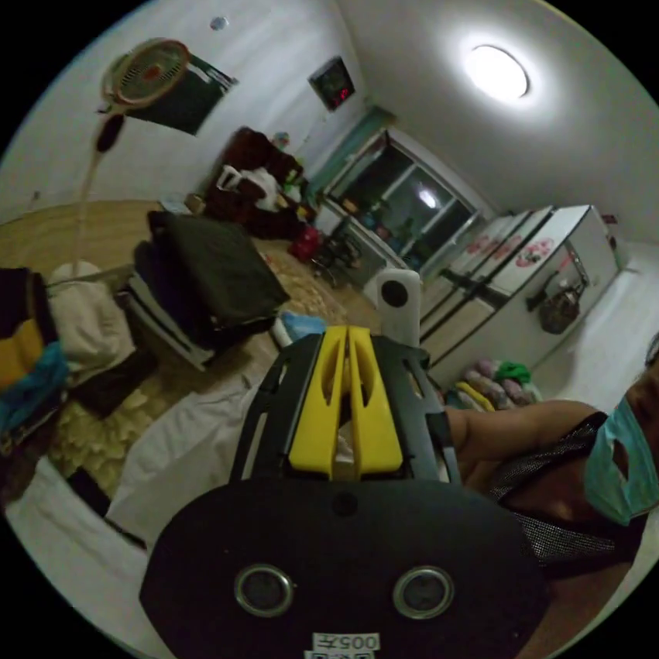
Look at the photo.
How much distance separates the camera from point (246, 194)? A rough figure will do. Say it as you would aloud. Two hundred seven centimetres.
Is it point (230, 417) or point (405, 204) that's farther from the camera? Point (405, 204).
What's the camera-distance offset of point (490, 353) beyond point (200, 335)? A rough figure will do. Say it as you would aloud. Ninety-seven centimetres.
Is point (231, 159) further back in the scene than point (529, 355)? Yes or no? Yes.
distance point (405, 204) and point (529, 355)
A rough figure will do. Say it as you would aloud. Three hundred eighteen centimetres.
